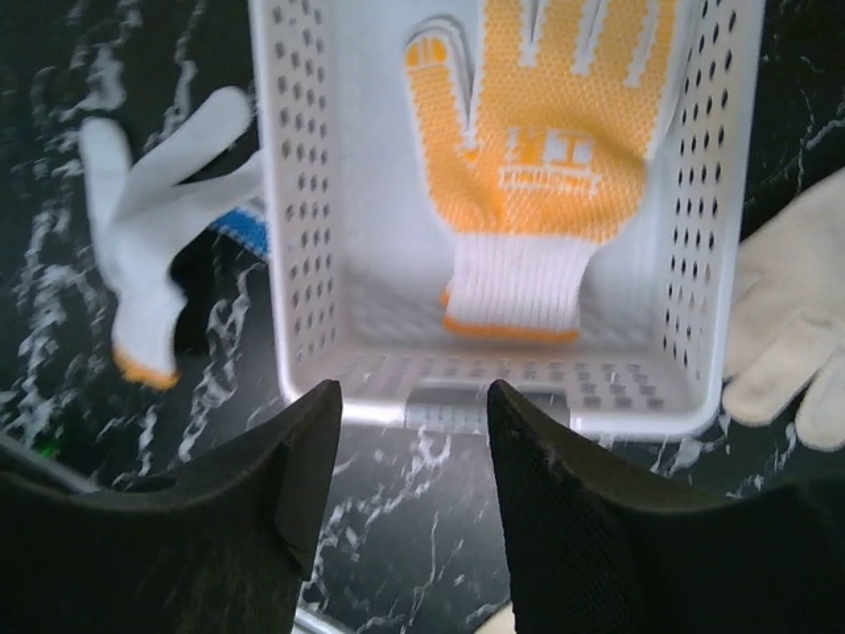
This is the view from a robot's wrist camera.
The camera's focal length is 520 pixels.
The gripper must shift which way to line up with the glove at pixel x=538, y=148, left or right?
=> right
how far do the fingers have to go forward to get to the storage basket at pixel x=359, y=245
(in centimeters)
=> 16.7cm
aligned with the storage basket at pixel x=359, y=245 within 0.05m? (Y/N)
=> N
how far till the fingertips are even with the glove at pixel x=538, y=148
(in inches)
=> 6.5in
